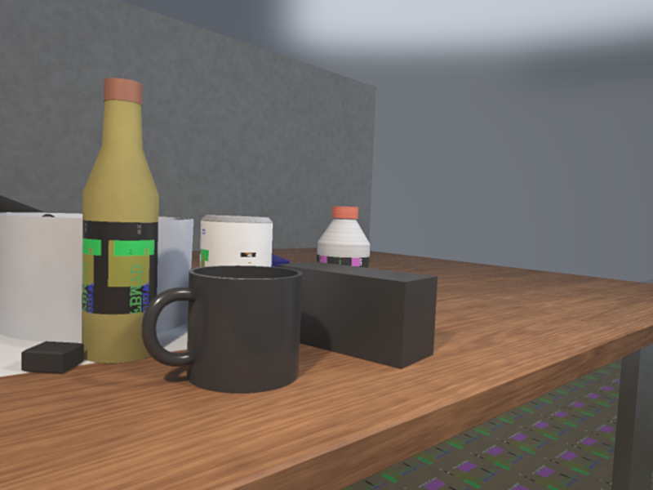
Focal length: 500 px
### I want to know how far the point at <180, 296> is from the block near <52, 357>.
115 millimetres

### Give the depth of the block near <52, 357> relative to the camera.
372 millimetres

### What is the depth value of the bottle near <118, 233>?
398 millimetres

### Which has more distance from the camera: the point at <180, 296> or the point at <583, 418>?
The point at <583, 418>

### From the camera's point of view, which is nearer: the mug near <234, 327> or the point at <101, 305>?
The mug near <234, 327>

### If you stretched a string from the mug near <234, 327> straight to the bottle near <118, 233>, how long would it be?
132 millimetres

